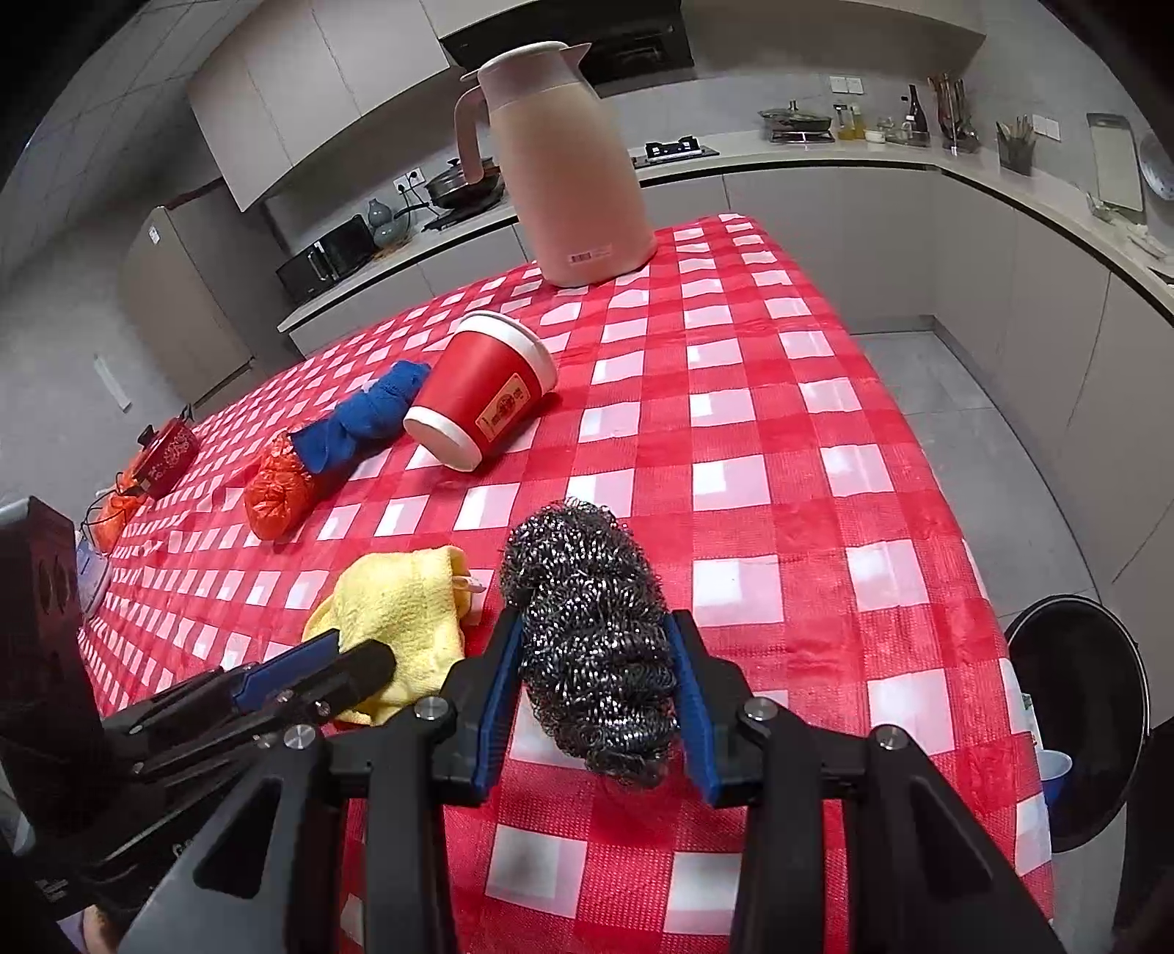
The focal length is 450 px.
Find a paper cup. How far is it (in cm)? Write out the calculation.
Position in the image: (486, 382)
Edge pixels: (425, 448), (529, 329)
Apparent span = sqrt((529 - 425)^2 + (448 - 329)^2) = 158 px
Real span: about 9.1 cm
Distance = focal length * real span / apparent span = 450 * 9.1 / 158 = 25.9 cm
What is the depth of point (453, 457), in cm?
24.6
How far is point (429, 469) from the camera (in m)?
0.28
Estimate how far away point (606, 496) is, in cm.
21.4
